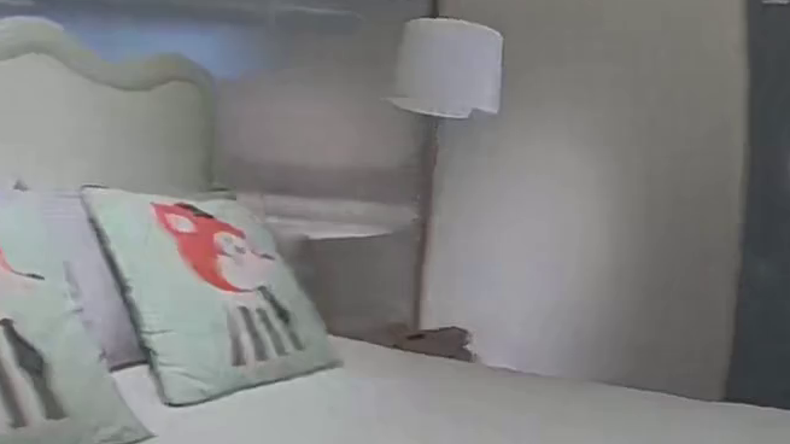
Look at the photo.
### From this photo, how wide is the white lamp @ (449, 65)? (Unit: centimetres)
35.4 cm

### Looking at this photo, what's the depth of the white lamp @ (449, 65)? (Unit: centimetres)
221.7 cm

